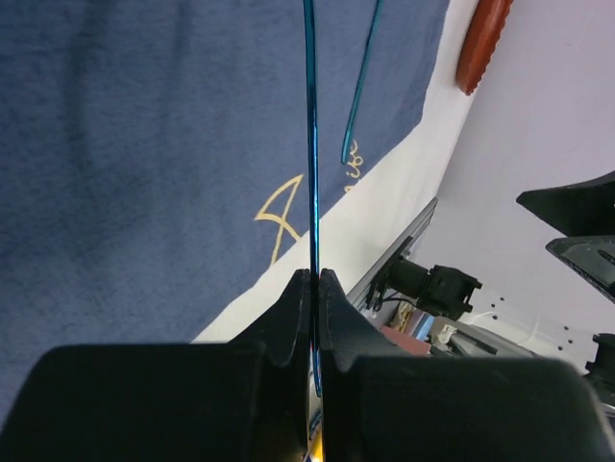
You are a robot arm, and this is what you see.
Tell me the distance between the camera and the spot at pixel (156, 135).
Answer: Looks like 5.1 inches.
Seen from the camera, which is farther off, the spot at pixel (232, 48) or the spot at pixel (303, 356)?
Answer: The spot at pixel (232, 48) is deeper.
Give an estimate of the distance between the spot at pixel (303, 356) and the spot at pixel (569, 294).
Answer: 39.4 inches or so.
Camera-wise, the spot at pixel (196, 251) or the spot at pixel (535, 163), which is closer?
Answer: The nearer one is the spot at pixel (196, 251).
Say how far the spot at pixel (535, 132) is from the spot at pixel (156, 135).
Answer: It's about 33.4 inches.
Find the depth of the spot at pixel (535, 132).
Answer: 30.6 inches, roughly.
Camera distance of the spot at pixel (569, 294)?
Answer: Around 34.1 inches.
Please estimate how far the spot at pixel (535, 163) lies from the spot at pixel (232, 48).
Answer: They're about 32.9 inches apart.
